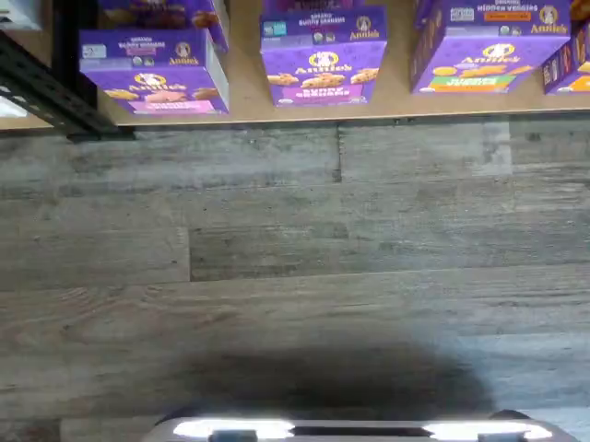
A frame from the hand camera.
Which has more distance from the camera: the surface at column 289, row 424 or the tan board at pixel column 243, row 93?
The tan board at pixel column 243, row 93 is further away.

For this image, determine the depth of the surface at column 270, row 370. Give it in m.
That's 0.837 m.

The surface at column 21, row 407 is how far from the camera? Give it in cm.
It's roughly 84.0 cm from the lens.

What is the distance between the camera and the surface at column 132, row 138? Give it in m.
0.875 m, roughly.

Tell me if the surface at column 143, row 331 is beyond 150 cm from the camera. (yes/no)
No.

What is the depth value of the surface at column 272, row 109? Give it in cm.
80.8 cm.

